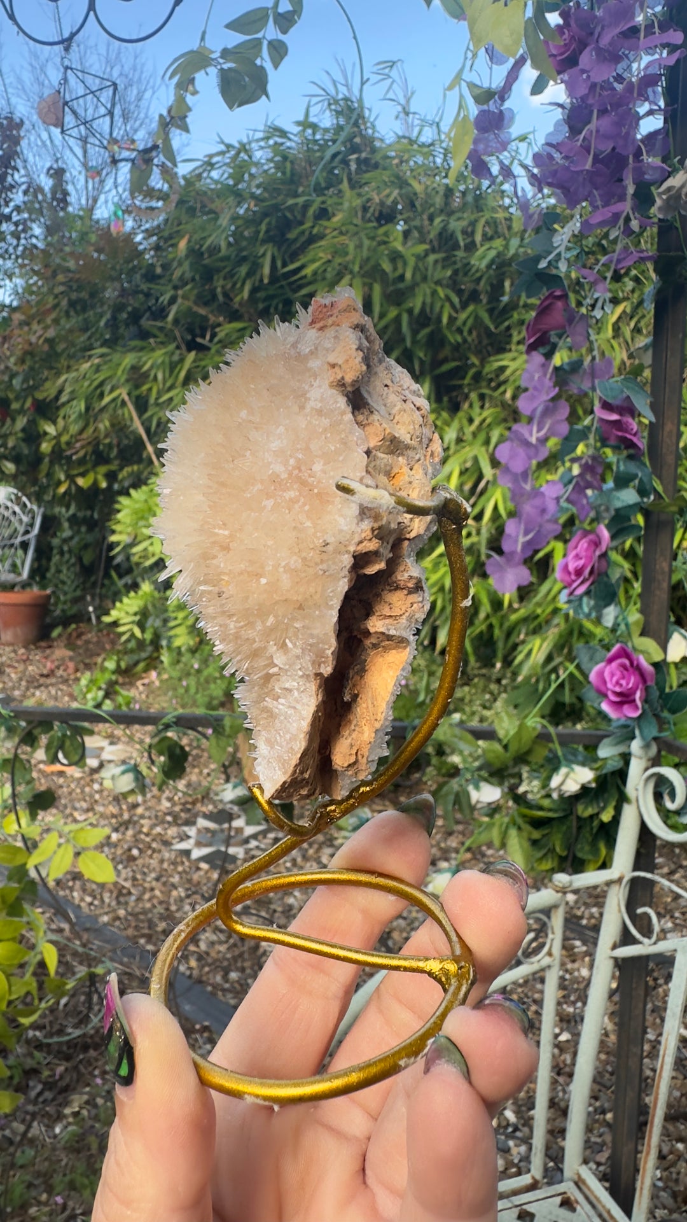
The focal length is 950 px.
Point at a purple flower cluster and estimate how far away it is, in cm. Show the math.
Position in the image: (521, 475)
Endpoints: (511, 593), (541, 353)
Apparent span = sqrt((541 - 511)^2 + (593 - 353)^2) = 242 px
Physical span ≈ 18.0 cm
Distance from the camera = focal length * physical span / apparent span = 950 * 18.0 / 242 = 70.7 cm
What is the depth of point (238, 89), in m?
0.551
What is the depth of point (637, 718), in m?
0.718
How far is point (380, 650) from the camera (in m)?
0.375
